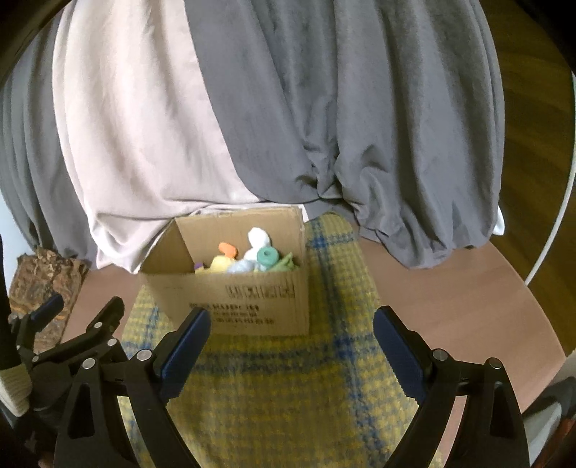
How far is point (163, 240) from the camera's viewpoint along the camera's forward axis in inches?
12.91

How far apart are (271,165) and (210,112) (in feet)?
0.66

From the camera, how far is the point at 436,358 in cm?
6.2

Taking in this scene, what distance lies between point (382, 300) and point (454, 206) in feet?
0.97

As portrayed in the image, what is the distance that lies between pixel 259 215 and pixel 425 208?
32.1 centimetres

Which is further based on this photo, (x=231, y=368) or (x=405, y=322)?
(x=405, y=322)

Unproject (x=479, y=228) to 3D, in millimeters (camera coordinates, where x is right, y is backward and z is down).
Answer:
(473, -402, -46)

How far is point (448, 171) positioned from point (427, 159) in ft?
0.38

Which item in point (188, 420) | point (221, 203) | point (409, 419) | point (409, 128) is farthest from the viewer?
point (221, 203)

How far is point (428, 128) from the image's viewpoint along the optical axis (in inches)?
11.94

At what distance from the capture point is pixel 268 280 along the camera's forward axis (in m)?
0.24

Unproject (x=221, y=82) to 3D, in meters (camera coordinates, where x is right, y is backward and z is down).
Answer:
(-0.140, -0.350, -0.339)

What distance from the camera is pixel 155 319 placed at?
0.37 m

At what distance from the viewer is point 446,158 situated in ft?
1.20

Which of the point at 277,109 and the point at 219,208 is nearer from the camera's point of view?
the point at 277,109

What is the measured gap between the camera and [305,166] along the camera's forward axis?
1.484 ft

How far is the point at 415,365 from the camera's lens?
6.3 cm
